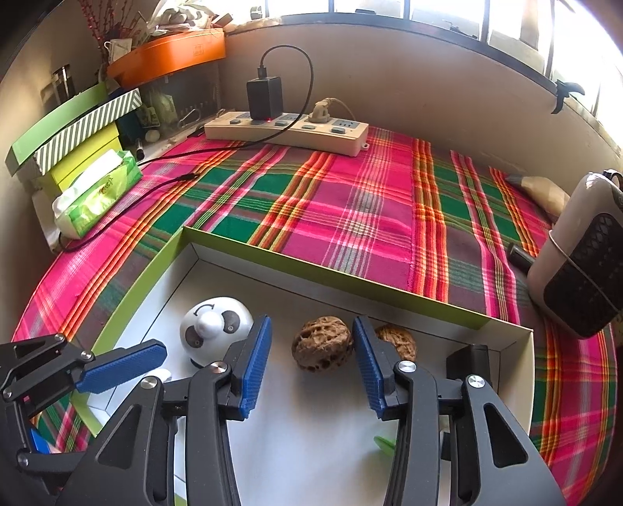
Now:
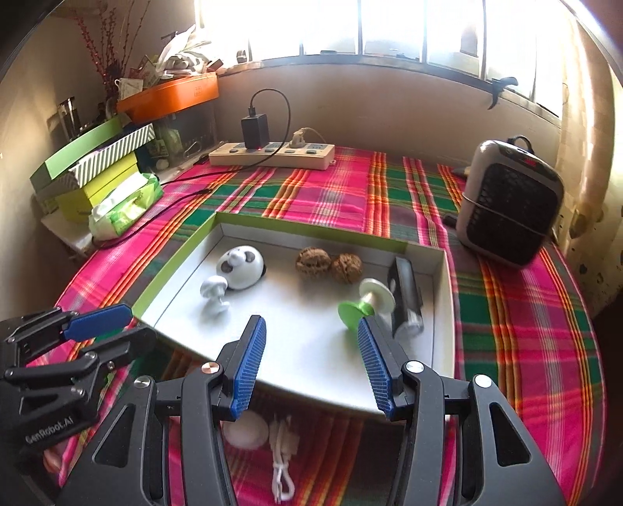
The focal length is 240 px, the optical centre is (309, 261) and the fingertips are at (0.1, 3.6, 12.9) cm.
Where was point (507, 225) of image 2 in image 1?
[587, 290]
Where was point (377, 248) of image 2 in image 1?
[438, 318]
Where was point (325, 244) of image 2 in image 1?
[354, 301]
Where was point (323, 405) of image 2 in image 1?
out of view
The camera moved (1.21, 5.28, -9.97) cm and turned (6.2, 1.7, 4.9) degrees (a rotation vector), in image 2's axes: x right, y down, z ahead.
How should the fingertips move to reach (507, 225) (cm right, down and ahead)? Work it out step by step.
Match in image 1: (587, 290)
Lens distortion: too large to triangulate
Depth by eye: about 18.6 cm
Right of the camera: about 20.8 cm
Down from the camera: about -3.7 cm
Offset = (right, down, depth) - fingertips = (20.8, -3.7, 18.6) - (0.1, 3.6, 12.9) = (20.7, -7.3, 5.7) cm
Between the fingers? no
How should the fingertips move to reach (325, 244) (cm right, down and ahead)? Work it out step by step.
Match in image 1: (354, 301)
Lens distortion: small
With the camera's turn undone = (354, 301) rotated by (-6.2, -1.7, -4.9) degrees = (352, 324)
Disparity in y = 324 - 244 = 80 px
Pixels from centre = 324 - 261 = 63 px
Depth = (focal length * move down - pixels from centre * move ahead) / disparity = (240 * 5.28 - 63 * (-9.97)) / 80 = (1267.2 - (-628.11)) / 80 = 1895.31 / 80 = 23.7 cm
Right of the camera = (x - centre x) * depth / focal length = (325 - 309) * 23.7 / 240 = 1.6 cm
Down from the camera = (y - centre y) * depth / focal length = (244 - 261) * 23.7 / 240 = -1.7 cm
Offset = (right, down, depth) - fingertips = (1.6, -1.7, 23.7) - (0.1, 3.6, 12.9) = (1.5, -5.3, 10.8) cm
Between the fingers? no
